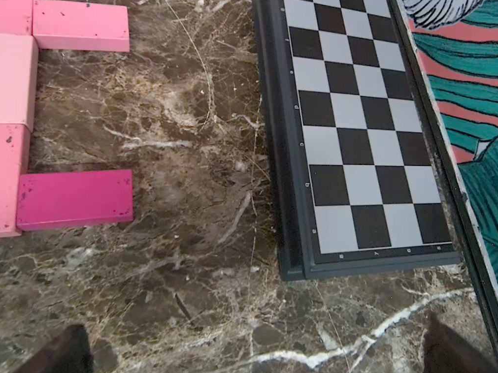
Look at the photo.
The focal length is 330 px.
L/R offset to the magenta block located at (x=79, y=199) from the tips? Round it. Answer in a sentence.
I need to move sideways to line up with the magenta block located at (x=79, y=199), and the move is 11 centimetres to the left.
Which direction and how far sideways to align the fingertips with the black-and-white checkered board located at (x=378, y=209)? Round it. Answer in a sentence.
Centering the tool tip on the black-and-white checkered board located at (x=378, y=209) calls for a sideways translation of 9 centimetres to the right.
In gripper-forward terms, how far away is the magenta block located at (x=79, y=199) from the tips? Round it. Answer in a sentence.
The fingertips would draw even with the magenta block located at (x=79, y=199) after a forward move of 10 centimetres.
How far is the black-and-white checkered board located at (x=378, y=209) in front of your fingers, counting only the direction they point? Round it. Answer in a sentence.
The forward distance from the fingertips along the approach axis to the black-and-white checkered board located at (x=378, y=209) is 13 centimetres.
